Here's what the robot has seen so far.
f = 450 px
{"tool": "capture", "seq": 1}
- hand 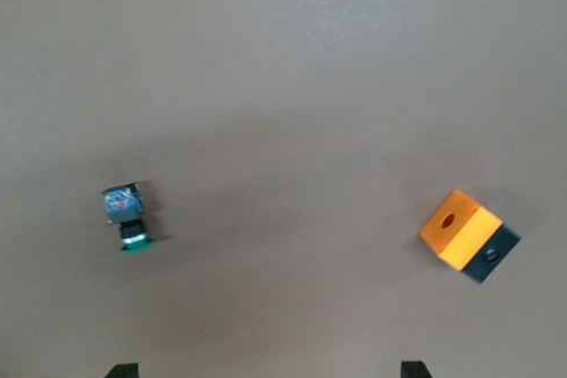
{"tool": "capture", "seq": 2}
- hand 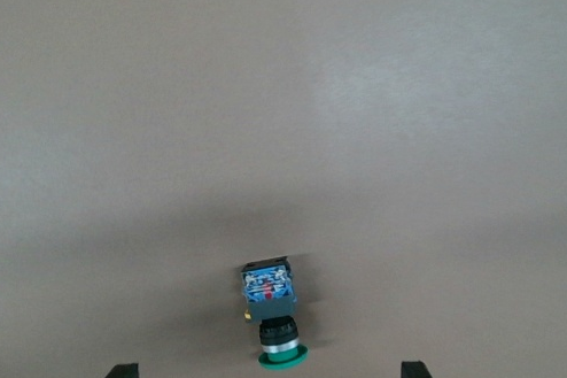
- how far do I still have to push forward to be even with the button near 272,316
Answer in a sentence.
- Looking down the gripper's axis, the fingertips are behind the button near 272,316 by 159 mm.
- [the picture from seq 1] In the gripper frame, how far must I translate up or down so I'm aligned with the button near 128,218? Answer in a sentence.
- To bring the jaws onto the button near 128,218 vertically in the wrist view, the gripper should travel 7 mm up.
